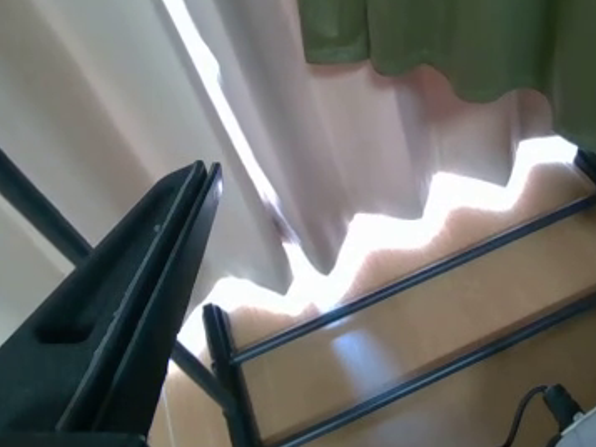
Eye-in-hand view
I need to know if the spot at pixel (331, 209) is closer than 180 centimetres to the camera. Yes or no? Yes
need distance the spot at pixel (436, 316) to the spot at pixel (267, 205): 32.2 centimetres
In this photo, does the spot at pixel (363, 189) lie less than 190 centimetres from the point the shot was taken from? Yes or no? Yes
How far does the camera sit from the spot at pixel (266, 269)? 91.6 centimetres
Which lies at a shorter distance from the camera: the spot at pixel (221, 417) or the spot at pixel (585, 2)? The spot at pixel (585, 2)
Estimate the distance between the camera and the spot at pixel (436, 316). 86.7 centimetres
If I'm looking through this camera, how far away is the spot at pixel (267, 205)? 81.2 centimetres
